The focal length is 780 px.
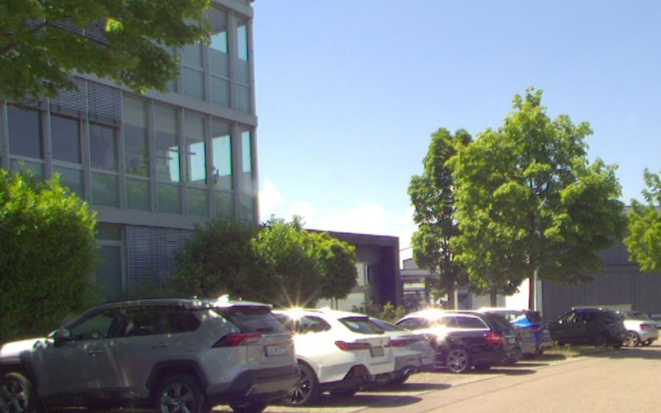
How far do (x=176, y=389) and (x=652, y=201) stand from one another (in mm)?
36304

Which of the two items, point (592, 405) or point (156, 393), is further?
point (592, 405)

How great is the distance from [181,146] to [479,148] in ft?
31.4

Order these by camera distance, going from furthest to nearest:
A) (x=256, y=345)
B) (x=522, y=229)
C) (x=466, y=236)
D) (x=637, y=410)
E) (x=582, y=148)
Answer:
(x=466, y=236) → (x=582, y=148) → (x=522, y=229) → (x=637, y=410) → (x=256, y=345)

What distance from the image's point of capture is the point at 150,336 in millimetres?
10328

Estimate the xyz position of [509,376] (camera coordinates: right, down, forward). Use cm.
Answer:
(416, 377, 1751)

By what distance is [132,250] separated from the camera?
2286cm

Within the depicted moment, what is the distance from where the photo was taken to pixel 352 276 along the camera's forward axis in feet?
102

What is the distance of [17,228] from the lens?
14.5 m

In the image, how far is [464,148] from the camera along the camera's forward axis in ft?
86.0

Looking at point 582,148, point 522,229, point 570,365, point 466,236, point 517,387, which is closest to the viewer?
point 517,387

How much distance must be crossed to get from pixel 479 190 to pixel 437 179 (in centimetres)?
401

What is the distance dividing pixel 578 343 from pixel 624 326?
5.96ft

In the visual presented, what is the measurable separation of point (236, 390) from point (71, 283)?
6.93m

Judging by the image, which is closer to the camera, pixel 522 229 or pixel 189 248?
pixel 189 248

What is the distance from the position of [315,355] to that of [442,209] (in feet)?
67.0

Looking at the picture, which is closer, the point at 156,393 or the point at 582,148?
the point at 156,393

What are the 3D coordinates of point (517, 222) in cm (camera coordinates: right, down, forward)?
(621, 46, 2536)

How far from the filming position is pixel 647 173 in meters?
40.2

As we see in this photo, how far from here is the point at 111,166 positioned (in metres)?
23.4

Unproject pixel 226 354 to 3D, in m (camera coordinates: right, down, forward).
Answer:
(-1.30, 1.79, 9.86)

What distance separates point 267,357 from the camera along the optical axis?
1017 cm

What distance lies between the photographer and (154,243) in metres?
23.6
